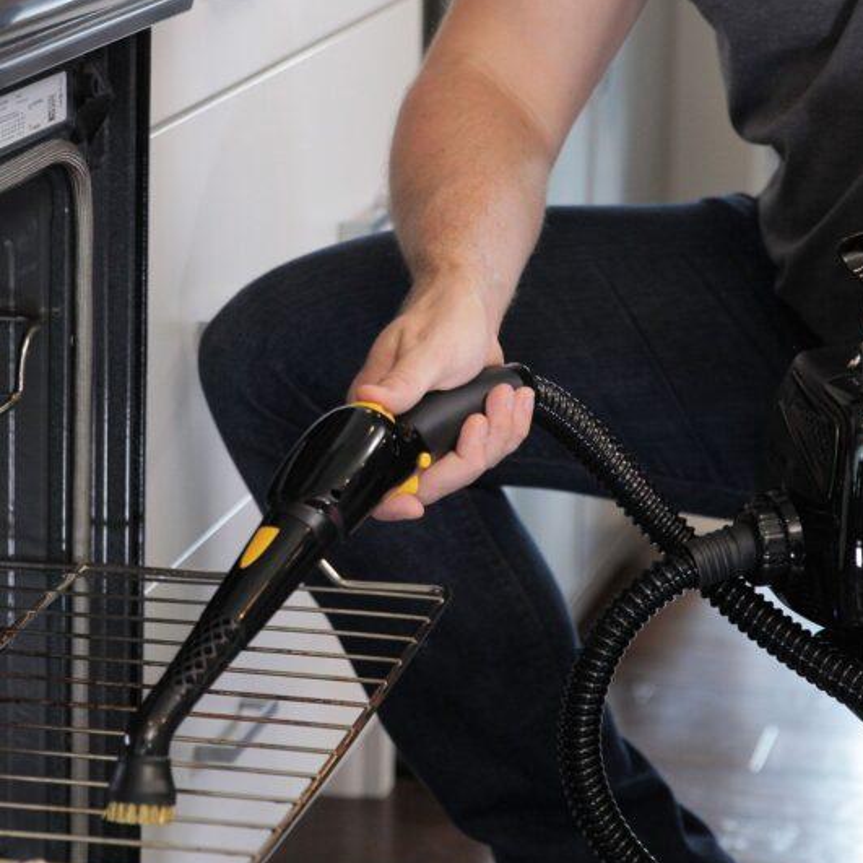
Q: Length of the handheld steam nozzle, in metres? Round it. Digits only.
A: 0.3
Q: Give me the depth of the handheld steam nozzle. Report lengths in metres. Round it. Digits only.
A: 1.5
Q: In three-dimensional space, how far apart are the hose connector at pixel [774, 537] and the handheld steam nozzle at pixel [286, 559], in metres? Round it. Digits only.
A: 0.3
